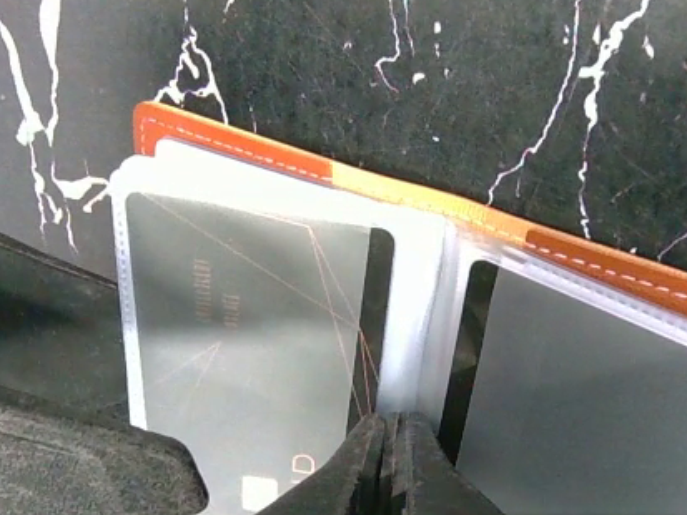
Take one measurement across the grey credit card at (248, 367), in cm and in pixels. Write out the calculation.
Actual span ≈ 5.6 cm
Edge pixels: (141, 355), (377, 383)
Span in pixels = √((377 − 141)² + (383 − 355)²) = 238 px
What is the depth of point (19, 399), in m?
0.090
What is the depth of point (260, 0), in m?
0.130
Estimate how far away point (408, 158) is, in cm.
12.8
